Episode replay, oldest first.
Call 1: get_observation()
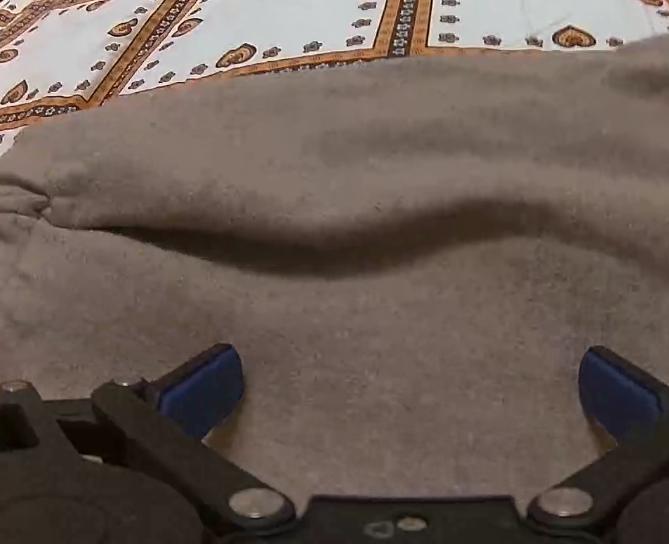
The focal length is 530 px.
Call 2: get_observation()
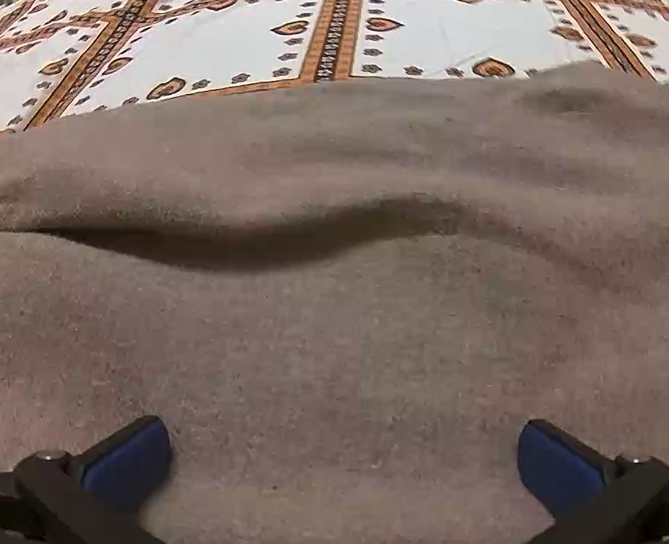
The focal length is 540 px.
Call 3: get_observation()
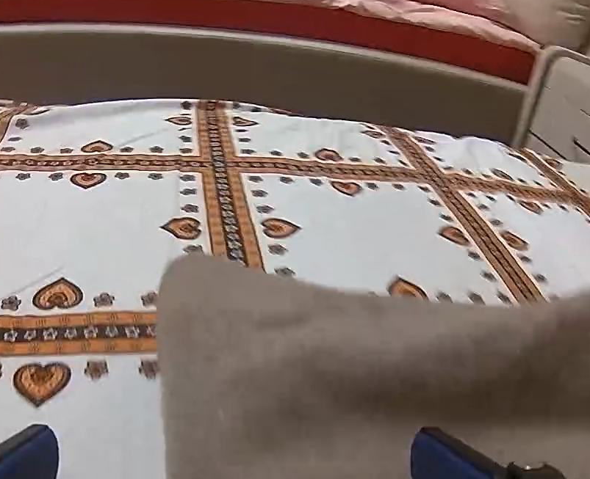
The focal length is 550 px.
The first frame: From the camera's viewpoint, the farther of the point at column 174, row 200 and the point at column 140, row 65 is the point at column 140, row 65.
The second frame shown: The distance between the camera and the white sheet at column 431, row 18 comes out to 35.0cm.
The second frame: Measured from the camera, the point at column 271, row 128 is 21.5cm away.
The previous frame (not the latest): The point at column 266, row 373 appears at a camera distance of 15.8cm.
